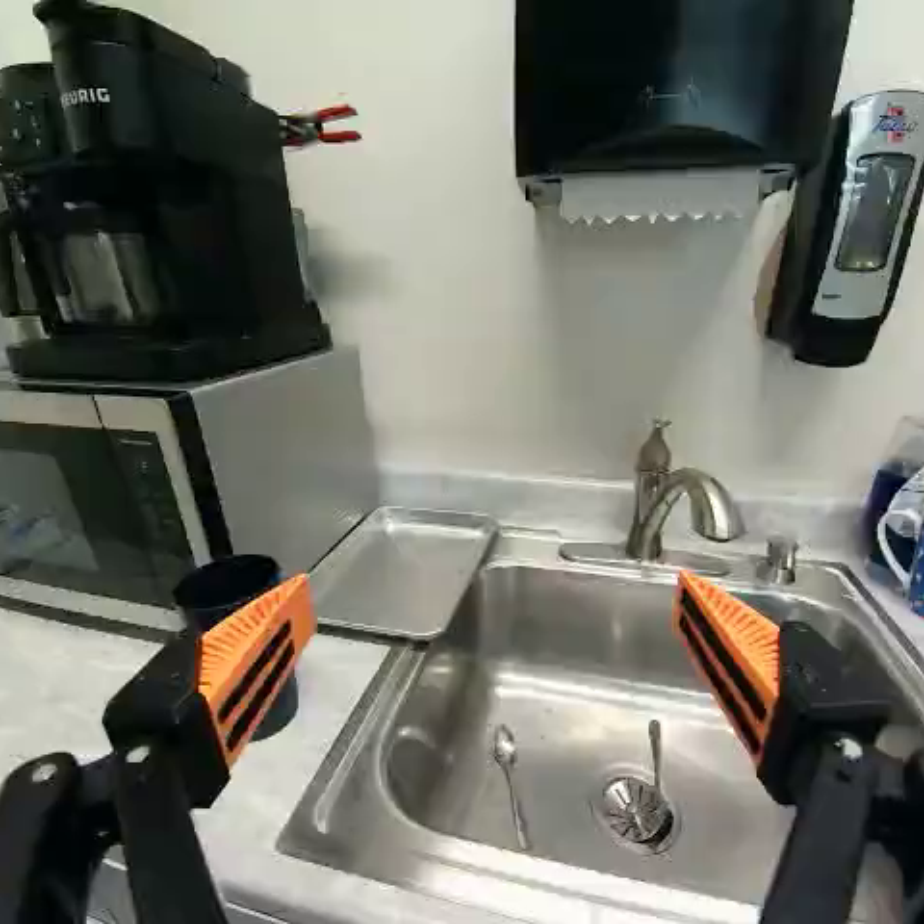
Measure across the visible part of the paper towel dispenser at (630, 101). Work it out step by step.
Actual span ≈ 29.7 cm
Edges: (516, 101), (832, 101)
Span in the image = 832 - 516 = 316 px
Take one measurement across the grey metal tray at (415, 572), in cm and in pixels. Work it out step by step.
Actual span ≈ 22.8 cm
Edges: (327, 557), (468, 581)
Span in the image = sqrt((468 - 327)^2 + (581 - 557)^2) = 143 px
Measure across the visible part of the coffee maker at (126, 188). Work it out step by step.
Actual span ≈ 31.0 cm
Edges: (0, 210), (281, 162)
Span in the image = sqrt((281 - 0)^2 + (210 - 162)^2) = 285 px
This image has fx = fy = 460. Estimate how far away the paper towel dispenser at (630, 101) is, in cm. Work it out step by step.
Distance from the camera = focal length * actual span / span in the image = 460 * 29.7 / 316 = 43.2 cm
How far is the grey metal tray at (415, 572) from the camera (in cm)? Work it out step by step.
Distance from the camera = focal length * actual span / span in the image = 460 * 22.8 / 143 = 73.3 cm
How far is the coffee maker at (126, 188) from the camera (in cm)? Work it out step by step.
Distance from the camera = focal length * actual span / span in the image = 460 * 31.0 / 285 = 50.0 cm
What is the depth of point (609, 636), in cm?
74.8
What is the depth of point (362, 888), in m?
0.350
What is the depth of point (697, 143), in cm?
44.5
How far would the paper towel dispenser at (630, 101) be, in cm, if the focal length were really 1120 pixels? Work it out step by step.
Distance from the camera = focal length * actual span / span in the image = 1120 * 29.7 / 316 = 105.3 cm
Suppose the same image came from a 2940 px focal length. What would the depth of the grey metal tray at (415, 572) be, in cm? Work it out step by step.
Distance from the camera = focal length * actual span / span in the image = 2940 * 22.8 / 143 = 468.8 cm
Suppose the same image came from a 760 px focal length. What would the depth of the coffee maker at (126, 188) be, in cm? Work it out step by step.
Distance from the camera = focal length * actual span / span in the image = 760 * 31.0 / 285 = 82.7 cm
